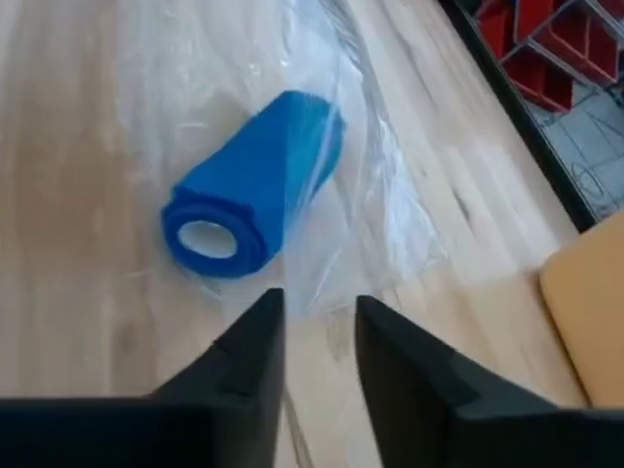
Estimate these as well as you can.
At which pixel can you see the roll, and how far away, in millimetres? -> (247, 194), 147 mm
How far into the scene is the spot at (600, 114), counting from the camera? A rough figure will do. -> around 3513 mm
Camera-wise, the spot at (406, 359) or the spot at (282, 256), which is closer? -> the spot at (406, 359)
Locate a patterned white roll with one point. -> patterned white roll not visible
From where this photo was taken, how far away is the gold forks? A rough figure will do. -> no gold forks in view
